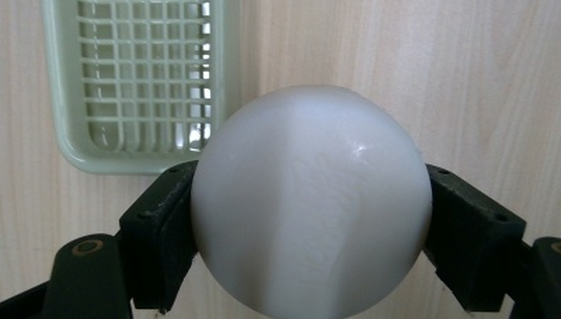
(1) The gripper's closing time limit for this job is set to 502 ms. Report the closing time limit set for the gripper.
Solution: 502 ms
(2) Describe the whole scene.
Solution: A smooth, round white object is held between two black gripper fingers, filling the middle of the view. Behind it is a light wood-grain surface, with a pale green plastic basket at the upper left.
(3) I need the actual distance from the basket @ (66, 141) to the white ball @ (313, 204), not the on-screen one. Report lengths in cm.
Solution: 13.7 cm
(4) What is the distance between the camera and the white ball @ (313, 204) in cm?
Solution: 7.3 cm
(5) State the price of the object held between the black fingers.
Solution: Can't tell from the photo
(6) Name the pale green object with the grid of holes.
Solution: A plastic basket
